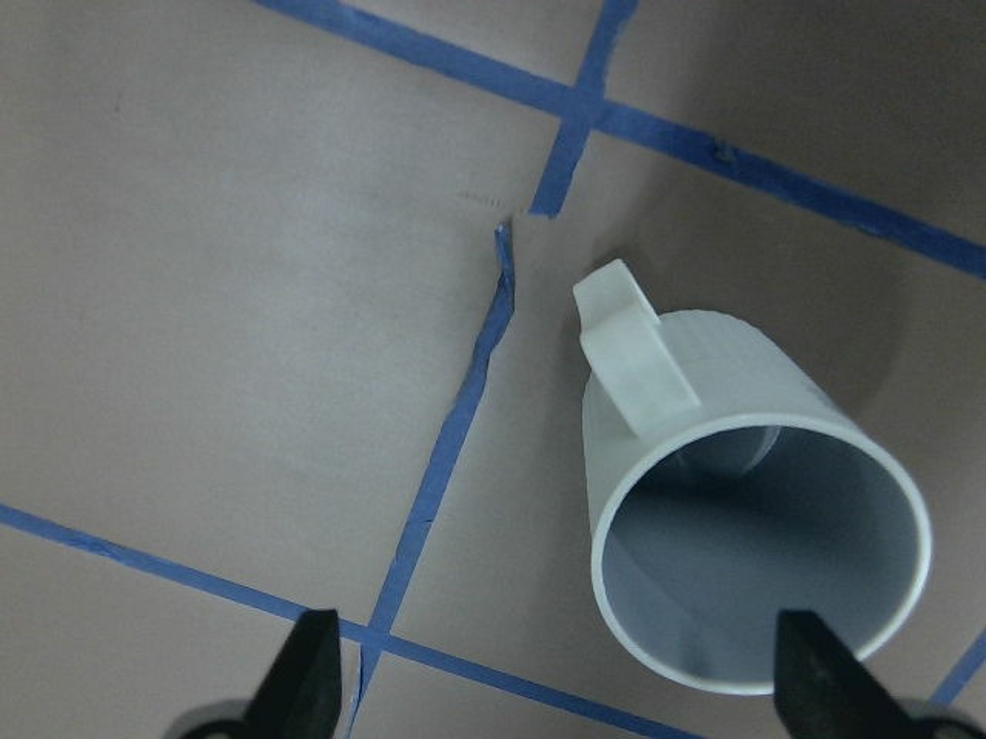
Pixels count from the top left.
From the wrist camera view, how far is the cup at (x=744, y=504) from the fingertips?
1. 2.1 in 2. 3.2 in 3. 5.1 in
3.
